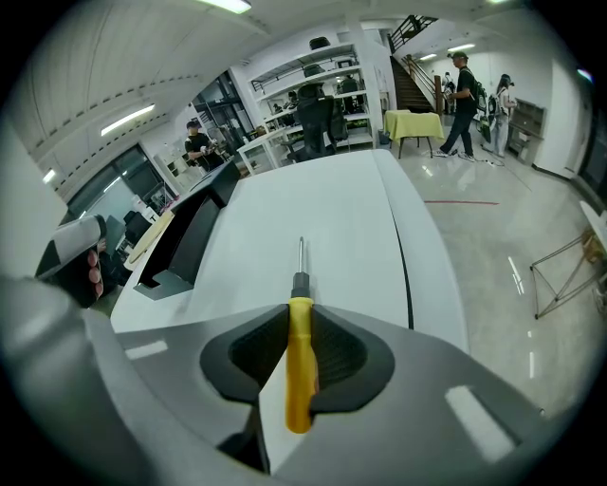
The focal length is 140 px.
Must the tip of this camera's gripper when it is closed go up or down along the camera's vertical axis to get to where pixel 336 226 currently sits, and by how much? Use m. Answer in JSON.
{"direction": "up", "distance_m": 0.067}

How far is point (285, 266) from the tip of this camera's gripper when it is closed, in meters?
0.058

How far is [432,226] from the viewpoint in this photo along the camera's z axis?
0.127 m

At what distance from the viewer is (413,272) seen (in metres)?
0.107

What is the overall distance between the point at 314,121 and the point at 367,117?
5.161 ft

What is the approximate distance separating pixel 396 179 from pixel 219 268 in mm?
303

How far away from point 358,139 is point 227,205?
115.17 inches

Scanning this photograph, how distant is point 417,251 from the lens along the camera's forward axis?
118 millimetres

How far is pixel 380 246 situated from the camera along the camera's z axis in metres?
0.135

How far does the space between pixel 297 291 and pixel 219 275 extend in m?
0.133

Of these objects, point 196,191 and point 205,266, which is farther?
point 196,191

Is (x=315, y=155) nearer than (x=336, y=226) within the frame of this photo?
No

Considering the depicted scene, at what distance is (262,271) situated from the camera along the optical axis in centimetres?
16.4

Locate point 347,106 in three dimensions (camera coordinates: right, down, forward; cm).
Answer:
(95.0, -276.1, 231.9)

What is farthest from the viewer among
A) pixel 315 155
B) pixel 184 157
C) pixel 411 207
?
pixel 184 157

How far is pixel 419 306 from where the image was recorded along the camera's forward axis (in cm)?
8.9

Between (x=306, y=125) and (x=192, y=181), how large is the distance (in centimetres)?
406.1

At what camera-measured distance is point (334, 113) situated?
1.440m

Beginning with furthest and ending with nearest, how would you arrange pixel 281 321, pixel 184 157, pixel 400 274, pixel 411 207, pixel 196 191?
pixel 184 157
pixel 196 191
pixel 411 207
pixel 400 274
pixel 281 321

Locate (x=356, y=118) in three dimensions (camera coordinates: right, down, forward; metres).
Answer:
(0.927, -2.069, 1.967)

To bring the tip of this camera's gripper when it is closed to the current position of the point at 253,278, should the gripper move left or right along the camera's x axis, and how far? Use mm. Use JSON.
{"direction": "left", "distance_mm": 50}

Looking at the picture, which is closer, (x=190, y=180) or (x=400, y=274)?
(x=400, y=274)

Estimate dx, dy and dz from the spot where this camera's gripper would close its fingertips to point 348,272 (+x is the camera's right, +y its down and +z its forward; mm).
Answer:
(50, -20, 23)

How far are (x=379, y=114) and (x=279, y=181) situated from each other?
309.4cm

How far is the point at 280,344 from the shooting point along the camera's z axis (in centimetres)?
8.8

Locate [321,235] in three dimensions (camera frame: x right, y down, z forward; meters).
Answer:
(0.022, -0.002, 0.171)

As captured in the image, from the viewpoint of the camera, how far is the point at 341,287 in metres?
0.123
